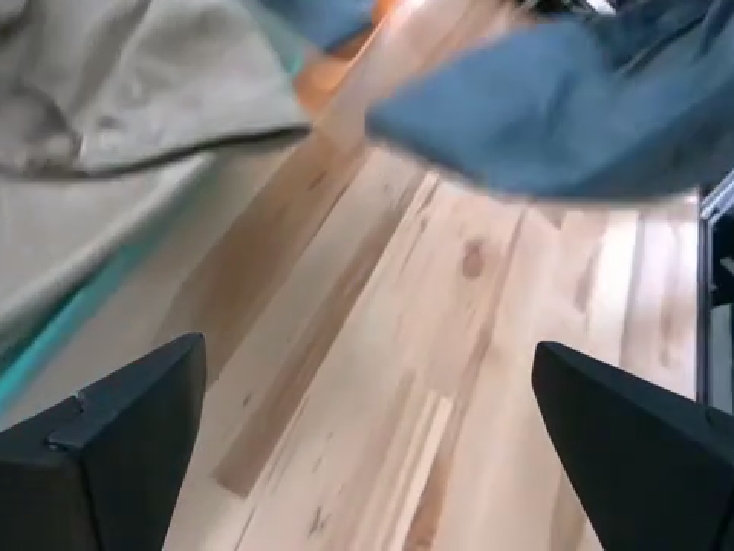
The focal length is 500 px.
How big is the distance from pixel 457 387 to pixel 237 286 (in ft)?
0.510

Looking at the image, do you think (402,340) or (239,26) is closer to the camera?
(239,26)

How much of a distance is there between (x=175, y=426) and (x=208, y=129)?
15.0cm

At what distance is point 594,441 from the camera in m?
0.089

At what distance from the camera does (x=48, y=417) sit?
65mm

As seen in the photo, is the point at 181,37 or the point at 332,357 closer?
the point at 181,37

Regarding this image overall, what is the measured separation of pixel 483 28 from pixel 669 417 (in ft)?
1.798

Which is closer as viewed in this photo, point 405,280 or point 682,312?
point 405,280

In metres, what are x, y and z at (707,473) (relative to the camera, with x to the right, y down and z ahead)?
(0.045, 0.026, 0.067)

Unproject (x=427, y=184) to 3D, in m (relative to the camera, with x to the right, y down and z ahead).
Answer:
(0.047, -0.071, 0.389)

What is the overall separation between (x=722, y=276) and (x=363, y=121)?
2.269 ft

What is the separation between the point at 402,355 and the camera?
0.312m

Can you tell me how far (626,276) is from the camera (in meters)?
0.480

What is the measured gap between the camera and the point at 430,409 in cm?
30.7

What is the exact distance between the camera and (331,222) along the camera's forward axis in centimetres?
32.5

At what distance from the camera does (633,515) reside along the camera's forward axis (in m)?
0.080

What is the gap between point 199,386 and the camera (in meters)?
0.098
